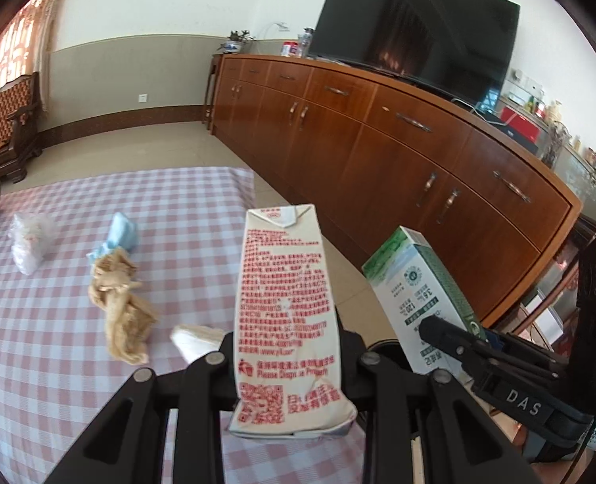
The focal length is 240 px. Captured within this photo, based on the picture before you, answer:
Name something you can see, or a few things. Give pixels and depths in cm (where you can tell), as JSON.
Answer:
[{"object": "blue wrapper", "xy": [120, 231], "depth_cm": 20.2}, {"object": "long wooden cabinet", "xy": [378, 140], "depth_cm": 79.1}, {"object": "crumpled brown paper", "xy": [120, 302], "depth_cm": 14.4}, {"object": "checked tablecloth", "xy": [180, 227], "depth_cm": 28.8}, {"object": "clear plastic bag", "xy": [29, 243]}]

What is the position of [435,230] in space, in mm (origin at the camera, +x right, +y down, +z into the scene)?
(453, -40, 703)

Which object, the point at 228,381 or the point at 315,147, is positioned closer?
the point at 228,381

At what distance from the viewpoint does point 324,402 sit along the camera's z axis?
61 mm

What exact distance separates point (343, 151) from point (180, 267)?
0.854 m

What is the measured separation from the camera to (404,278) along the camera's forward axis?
16.9 centimetres

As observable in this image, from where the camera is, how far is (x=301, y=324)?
2.93 inches

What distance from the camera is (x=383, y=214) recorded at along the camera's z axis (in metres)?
0.856

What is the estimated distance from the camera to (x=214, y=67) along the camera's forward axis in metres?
1.768

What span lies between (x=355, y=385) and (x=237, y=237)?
256mm

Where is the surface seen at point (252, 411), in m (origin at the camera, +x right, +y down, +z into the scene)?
(-0.013, 0.050, 0.058)

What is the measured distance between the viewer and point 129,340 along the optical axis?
0.440 ft

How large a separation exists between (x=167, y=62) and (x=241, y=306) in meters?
2.609

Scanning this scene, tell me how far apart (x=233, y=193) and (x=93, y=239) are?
0.229 metres

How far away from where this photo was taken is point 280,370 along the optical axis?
65 mm

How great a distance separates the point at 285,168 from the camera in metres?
1.250

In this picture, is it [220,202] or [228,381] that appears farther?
[220,202]

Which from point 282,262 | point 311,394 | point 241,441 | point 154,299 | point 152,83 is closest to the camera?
point 311,394
